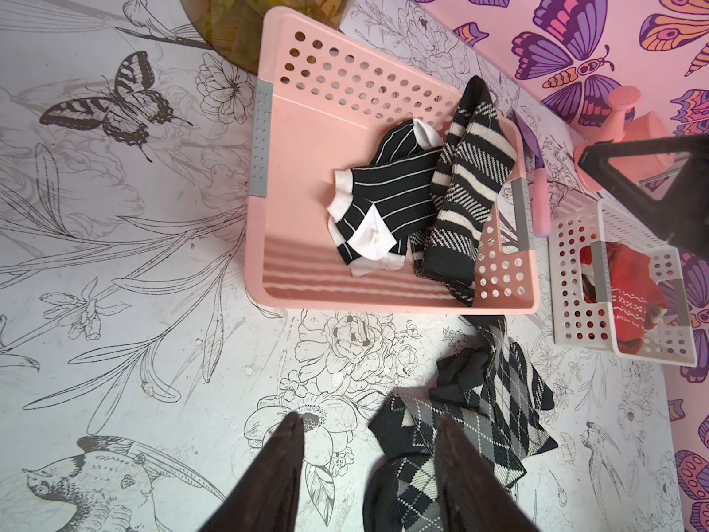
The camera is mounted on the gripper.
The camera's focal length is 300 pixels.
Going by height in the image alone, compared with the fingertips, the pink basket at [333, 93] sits higher.
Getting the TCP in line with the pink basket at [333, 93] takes 1.4in left and 3.7in up.
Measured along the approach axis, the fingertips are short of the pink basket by 10.7in.
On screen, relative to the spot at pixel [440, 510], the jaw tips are higher.
